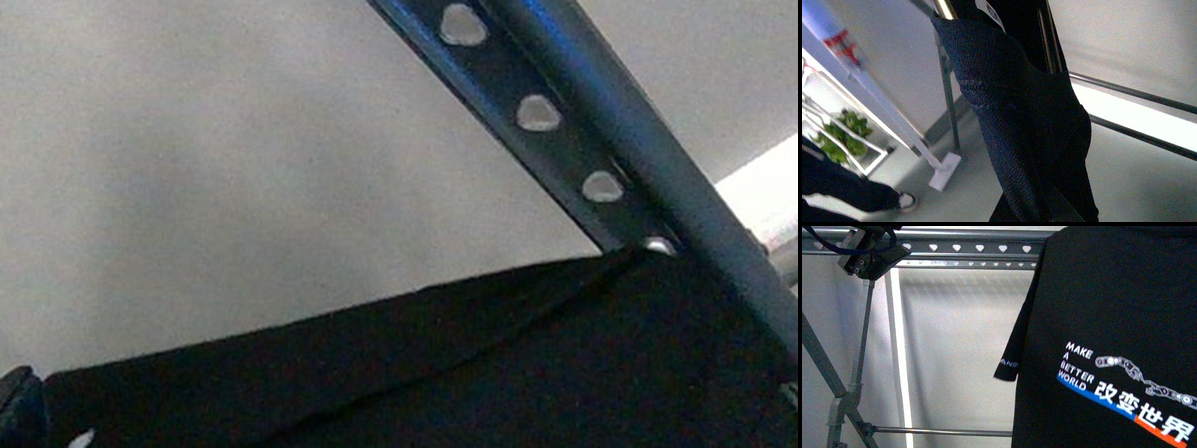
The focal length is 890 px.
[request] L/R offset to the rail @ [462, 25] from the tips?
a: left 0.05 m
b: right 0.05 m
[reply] b
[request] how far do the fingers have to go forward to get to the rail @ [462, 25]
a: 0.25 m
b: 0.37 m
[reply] a
